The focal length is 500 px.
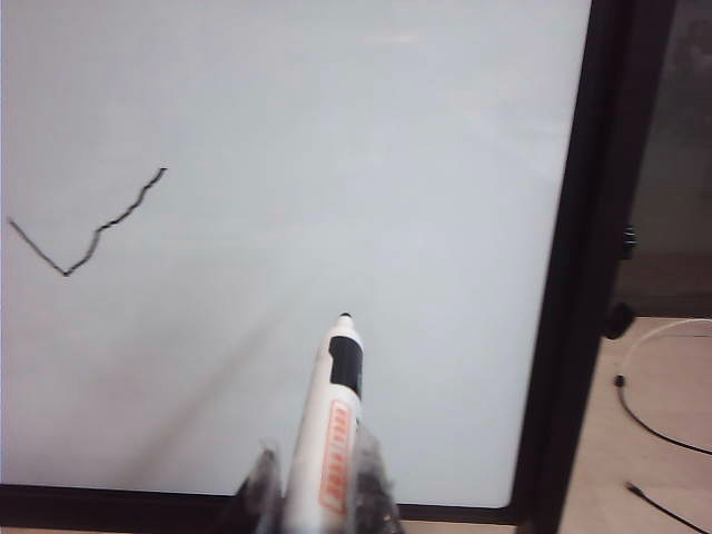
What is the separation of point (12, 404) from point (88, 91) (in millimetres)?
246

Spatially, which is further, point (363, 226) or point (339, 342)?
point (363, 226)

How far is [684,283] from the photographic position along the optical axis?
76.89 inches

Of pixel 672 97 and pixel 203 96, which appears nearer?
pixel 203 96

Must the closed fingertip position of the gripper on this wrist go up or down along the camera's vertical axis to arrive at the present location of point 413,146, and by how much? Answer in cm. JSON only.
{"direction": "up", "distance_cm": 10.5}

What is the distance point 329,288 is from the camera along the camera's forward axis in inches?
12.82

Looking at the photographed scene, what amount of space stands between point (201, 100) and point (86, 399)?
237mm

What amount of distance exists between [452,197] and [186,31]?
0.567 feet

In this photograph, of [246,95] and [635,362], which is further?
[635,362]

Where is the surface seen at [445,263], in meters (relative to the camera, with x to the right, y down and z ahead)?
(0.052, -0.001, 0.314)

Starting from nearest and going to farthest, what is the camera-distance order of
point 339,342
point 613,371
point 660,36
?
point 339,342 → point 660,36 → point 613,371

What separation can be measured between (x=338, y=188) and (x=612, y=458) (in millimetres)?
1340

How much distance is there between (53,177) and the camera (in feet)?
1.027

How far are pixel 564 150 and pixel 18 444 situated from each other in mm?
445

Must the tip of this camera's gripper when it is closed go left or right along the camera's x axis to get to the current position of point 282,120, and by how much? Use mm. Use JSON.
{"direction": "left", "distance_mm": 37}

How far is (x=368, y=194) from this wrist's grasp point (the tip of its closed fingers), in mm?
220

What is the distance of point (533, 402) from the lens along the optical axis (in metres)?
0.346

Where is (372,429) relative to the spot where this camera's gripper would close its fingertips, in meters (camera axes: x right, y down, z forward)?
(0.016, 0.081, 0.267)

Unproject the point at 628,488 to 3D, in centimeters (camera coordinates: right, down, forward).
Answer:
(64.5, 54.3, 123.3)

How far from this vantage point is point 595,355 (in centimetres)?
31.7

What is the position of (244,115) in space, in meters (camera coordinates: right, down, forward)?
(-0.067, -0.086, 0.289)

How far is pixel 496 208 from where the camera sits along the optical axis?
0.299 meters

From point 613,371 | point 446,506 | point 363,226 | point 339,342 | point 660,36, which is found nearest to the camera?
point 339,342

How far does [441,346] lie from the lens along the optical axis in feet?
1.103

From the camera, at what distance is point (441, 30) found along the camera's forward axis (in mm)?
265

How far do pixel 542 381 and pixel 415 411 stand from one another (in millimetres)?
88

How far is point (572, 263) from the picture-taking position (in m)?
0.300
